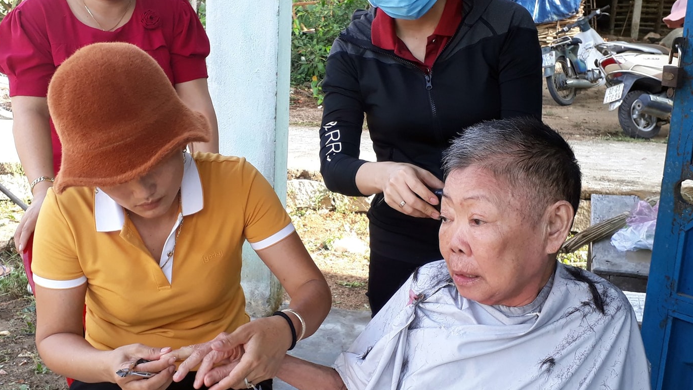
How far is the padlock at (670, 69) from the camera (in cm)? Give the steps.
Opposite edges: (676, 37), (673, 89)
Physical size ~ 15.4 cm
Size in pixels = sqrt((676 - 673)**2 + (89 - 37)**2) = 52 px
Focal length ~ 730 px
Depth = focal length * physical size / size in pixels = 730 * 15.4 / 52 = 216.2 cm
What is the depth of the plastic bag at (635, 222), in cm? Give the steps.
Opposite edges: (639, 200), (639, 249)
Physical size ~ 20.3 cm
Size in pixels = 249 - 200 = 49 px
Depth = focal length * physical size / size in pixels = 730 * 20.3 / 49 = 302.4 cm
